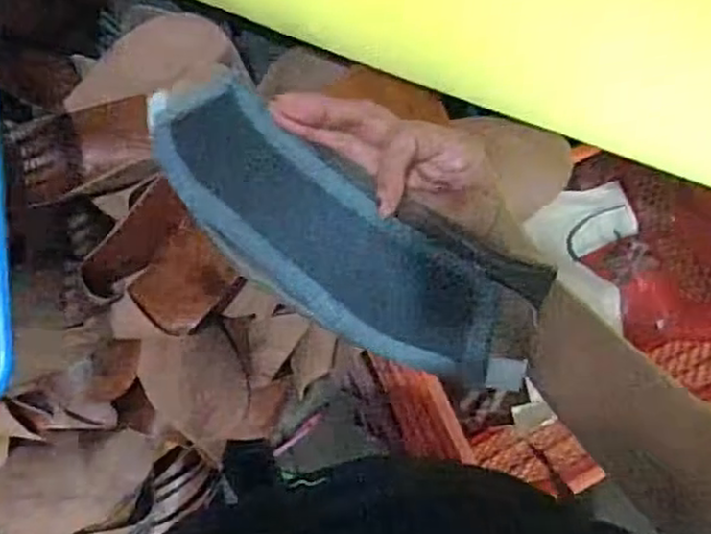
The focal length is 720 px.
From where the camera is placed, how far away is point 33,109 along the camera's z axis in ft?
2.336

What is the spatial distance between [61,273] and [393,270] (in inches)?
20.19

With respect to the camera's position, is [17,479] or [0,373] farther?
[17,479]

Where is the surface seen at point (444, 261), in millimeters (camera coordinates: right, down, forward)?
(45, -3, 366)

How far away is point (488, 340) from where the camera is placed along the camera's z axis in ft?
1.228

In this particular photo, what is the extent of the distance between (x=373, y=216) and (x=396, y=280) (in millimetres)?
36

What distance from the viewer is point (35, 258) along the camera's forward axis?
74.4cm

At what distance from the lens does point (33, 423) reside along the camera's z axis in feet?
2.861

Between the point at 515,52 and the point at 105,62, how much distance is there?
70.0 cm

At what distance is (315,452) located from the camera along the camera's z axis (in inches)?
52.06

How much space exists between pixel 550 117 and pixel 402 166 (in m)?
0.887

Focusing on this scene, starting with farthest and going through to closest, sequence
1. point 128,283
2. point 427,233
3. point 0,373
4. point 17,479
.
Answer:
point 17,479 > point 128,283 > point 0,373 > point 427,233

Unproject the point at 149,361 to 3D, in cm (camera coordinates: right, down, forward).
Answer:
(-23.9, 11.0, 82.1)

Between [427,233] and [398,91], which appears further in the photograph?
[398,91]

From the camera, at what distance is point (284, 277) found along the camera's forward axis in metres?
0.374

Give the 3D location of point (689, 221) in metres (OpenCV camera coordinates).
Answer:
(0.479, -0.065, 1.065)

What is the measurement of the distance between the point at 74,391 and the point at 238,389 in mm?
199

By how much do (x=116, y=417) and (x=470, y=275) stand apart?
675 mm

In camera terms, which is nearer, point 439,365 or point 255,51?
point 439,365

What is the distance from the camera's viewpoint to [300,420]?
1.330 metres

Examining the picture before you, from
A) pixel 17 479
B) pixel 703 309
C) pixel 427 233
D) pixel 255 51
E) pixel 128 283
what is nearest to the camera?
pixel 427 233

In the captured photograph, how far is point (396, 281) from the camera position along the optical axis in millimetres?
372

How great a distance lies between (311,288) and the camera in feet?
1.228
